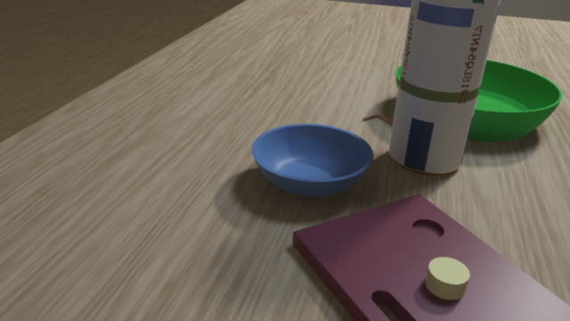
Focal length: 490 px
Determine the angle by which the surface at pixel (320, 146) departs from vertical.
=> 39°
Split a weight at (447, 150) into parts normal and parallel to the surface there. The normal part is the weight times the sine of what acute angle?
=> 0°
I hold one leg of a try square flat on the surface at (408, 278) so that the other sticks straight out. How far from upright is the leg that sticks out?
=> 0°
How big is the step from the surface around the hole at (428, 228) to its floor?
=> 0.4 cm
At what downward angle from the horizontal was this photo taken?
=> 29°
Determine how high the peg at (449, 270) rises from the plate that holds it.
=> 1.0 cm
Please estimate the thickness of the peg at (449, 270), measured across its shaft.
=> 1.9 cm
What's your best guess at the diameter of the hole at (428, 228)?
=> 1.8 cm
